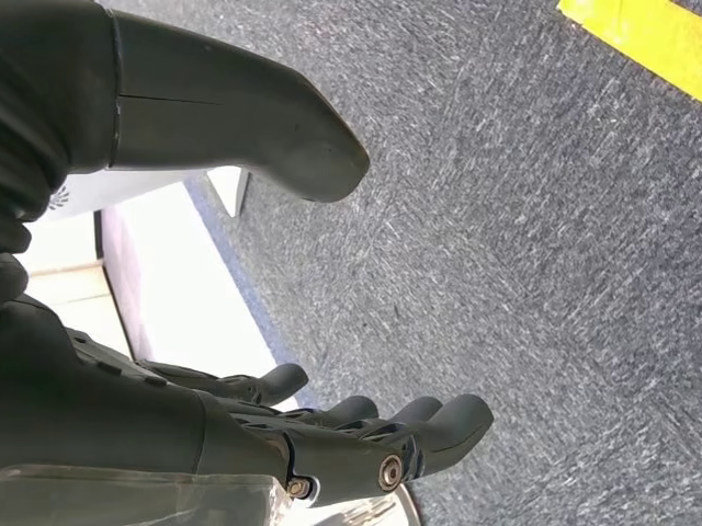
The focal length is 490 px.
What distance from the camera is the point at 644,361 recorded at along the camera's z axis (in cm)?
57.3

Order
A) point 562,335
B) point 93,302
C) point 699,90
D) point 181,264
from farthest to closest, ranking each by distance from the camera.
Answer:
point 93,302, point 181,264, point 562,335, point 699,90

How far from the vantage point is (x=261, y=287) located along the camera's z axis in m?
1.64

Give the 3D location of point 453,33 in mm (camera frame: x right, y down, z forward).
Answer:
(162, -364, 772)

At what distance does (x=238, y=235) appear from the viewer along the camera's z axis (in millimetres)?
1770

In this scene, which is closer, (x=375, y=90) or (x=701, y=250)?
(x=701, y=250)

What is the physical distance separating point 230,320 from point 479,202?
1344 millimetres

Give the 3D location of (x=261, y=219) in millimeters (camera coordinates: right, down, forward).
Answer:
(-285, -138, 1572)

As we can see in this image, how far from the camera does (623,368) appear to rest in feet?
1.96

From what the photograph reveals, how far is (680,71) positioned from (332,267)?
2.766 feet

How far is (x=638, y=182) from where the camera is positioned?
562 millimetres

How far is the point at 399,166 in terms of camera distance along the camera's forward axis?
3.105 feet

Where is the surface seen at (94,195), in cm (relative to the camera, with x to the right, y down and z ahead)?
(-79.5, -21.0, 152.4)

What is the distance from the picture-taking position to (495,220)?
2.501ft

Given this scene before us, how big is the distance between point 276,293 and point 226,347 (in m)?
0.58

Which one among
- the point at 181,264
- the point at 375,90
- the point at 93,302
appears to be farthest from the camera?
the point at 93,302

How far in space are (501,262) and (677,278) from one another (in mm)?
261

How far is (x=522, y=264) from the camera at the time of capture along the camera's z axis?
72.4cm

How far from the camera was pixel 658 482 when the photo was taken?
569 mm

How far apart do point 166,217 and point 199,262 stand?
494 millimetres

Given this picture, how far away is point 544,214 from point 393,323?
449 mm

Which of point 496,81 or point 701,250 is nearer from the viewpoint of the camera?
point 701,250

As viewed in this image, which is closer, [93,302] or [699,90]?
[699,90]
